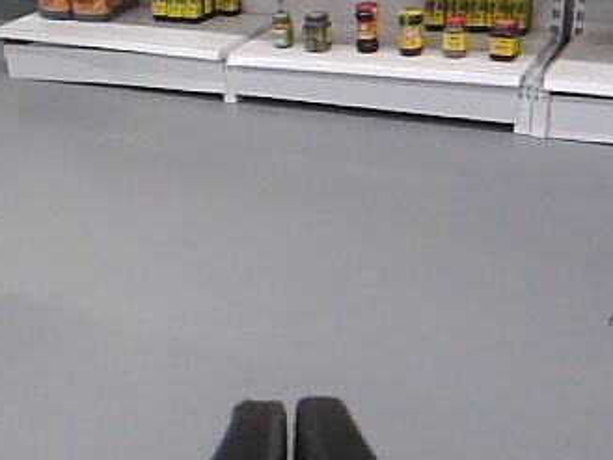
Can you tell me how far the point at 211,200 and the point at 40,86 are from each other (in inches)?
42.10

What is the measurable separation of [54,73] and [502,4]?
1407 millimetres

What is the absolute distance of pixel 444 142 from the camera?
234.4cm

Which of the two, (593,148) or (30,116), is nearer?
(593,148)

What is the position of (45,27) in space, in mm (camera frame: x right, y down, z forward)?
(-885, -689, 3120)

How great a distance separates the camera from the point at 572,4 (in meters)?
2.667

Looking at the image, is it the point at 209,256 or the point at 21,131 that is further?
the point at 21,131

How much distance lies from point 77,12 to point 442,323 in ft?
6.626

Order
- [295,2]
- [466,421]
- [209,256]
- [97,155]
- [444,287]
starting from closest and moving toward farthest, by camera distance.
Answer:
[466,421]
[444,287]
[209,256]
[97,155]
[295,2]

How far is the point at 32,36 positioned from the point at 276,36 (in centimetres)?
85.8

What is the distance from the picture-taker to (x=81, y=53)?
116.31 inches

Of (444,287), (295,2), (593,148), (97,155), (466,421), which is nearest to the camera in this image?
(466,421)

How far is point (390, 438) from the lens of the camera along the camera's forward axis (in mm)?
1383

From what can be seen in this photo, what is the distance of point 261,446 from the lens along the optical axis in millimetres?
86

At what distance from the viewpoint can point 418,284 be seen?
1.774 meters

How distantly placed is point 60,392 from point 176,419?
22.4cm

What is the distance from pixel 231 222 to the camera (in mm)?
2051

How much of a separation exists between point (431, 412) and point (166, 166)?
3.729ft

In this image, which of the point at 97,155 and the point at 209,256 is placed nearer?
the point at 209,256

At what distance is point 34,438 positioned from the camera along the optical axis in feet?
4.729

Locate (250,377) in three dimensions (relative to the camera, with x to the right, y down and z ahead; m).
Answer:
(-0.094, 0.247, 1.536)

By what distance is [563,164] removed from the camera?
85.86 inches

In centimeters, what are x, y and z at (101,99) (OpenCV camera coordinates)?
(-62.0, -39.4, 277.4)
